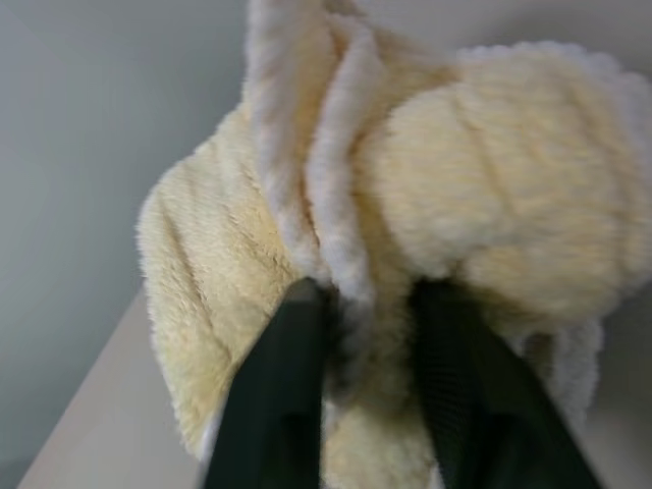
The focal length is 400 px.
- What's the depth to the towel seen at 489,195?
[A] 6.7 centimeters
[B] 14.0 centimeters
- A
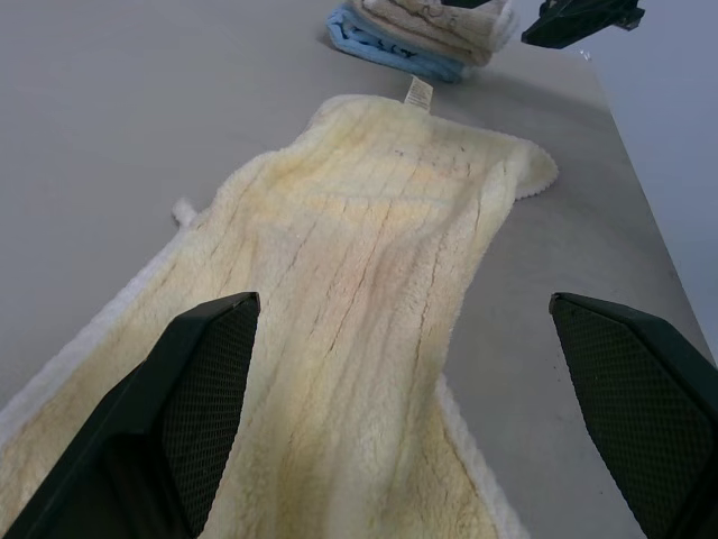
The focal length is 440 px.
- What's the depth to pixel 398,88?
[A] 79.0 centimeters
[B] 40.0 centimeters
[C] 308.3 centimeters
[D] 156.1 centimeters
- B
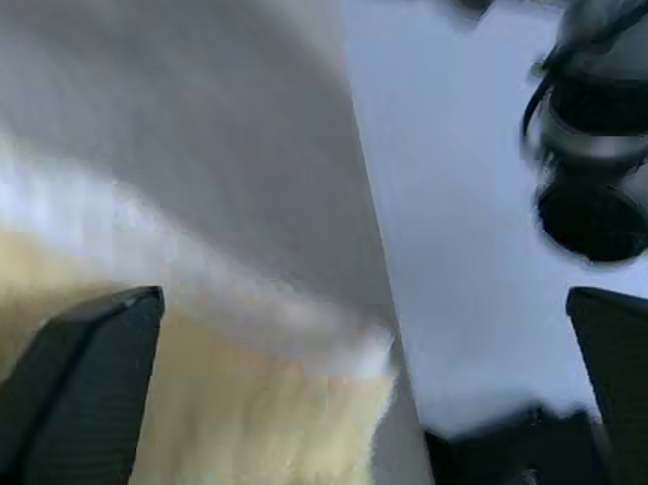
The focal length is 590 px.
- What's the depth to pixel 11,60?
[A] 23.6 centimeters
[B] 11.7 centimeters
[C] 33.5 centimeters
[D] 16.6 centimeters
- D
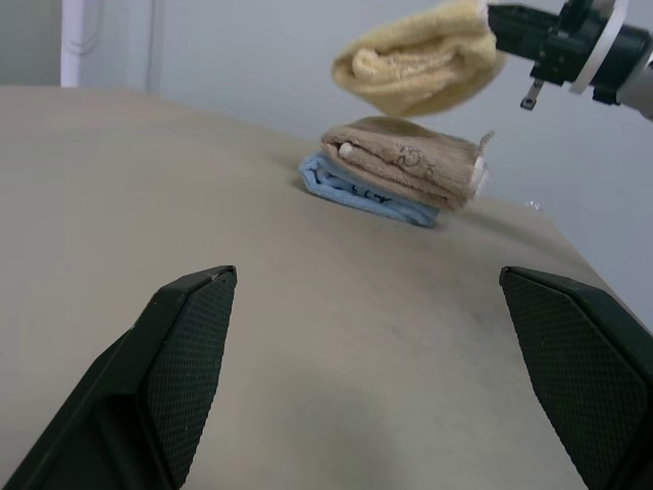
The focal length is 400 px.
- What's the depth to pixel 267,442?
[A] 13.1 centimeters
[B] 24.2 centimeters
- A
